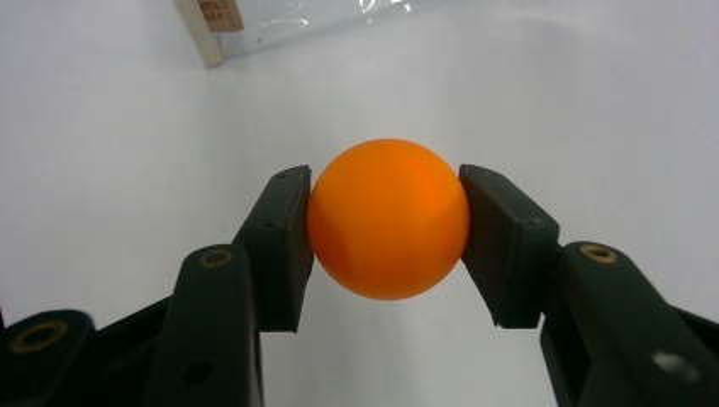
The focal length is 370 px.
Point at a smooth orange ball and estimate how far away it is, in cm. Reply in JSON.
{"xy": [387, 211], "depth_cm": 8.8}
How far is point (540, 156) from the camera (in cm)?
21.6
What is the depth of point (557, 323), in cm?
7.2
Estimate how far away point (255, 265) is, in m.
0.078
